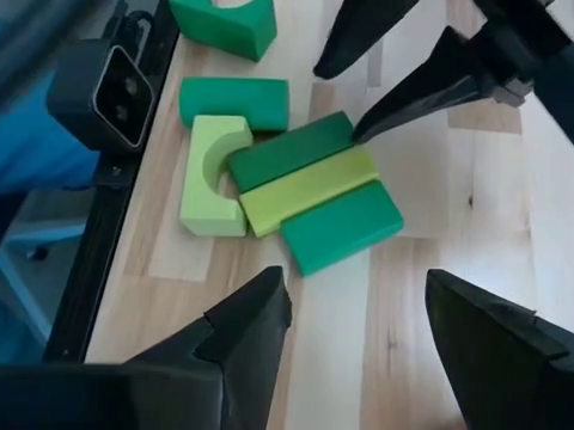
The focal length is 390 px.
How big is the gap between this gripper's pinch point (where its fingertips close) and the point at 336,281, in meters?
0.10

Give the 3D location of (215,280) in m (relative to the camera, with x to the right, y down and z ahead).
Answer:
(-0.038, 0.035, 0.213)

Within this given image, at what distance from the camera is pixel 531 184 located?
8.47 inches

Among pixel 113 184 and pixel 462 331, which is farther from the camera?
pixel 113 184

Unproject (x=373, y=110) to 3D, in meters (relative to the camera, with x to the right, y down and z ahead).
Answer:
(0.042, -0.050, 0.182)

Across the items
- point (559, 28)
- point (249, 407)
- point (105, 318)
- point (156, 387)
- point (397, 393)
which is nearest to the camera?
point (156, 387)

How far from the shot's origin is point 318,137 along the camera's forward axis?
8.79 inches

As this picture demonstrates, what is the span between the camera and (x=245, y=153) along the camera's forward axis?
0.22 meters

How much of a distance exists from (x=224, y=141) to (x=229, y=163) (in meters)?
0.01

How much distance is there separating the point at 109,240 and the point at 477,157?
220 millimetres

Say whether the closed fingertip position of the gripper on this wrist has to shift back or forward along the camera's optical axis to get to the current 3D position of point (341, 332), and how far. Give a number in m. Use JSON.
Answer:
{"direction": "forward", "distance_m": 0.089}

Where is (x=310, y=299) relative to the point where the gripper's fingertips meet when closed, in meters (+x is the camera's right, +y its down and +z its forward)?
(-0.008, 0.025, 0.097)

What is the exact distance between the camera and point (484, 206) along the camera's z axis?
21.3cm

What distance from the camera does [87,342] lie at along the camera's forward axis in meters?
0.21

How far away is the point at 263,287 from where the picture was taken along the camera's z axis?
9.1 centimetres

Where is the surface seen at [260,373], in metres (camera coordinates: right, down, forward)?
(-0.005, 0.032, 0.079)

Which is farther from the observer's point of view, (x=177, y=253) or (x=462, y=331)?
(x=177, y=253)

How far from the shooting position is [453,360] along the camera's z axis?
0.08 metres

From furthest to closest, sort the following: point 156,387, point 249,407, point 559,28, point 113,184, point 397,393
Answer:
point 113,184, point 397,393, point 559,28, point 249,407, point 156,387

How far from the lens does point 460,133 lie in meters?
0.23

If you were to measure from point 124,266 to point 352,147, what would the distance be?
14.3 cm

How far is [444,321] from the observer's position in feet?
0.29

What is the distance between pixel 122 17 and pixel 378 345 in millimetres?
235

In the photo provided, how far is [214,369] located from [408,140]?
206mm

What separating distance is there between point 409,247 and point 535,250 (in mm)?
69

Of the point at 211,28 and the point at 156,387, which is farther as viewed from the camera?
the point at 211,28

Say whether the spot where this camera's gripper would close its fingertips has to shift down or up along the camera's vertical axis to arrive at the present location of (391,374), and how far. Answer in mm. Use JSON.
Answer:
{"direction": "down", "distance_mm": 60}
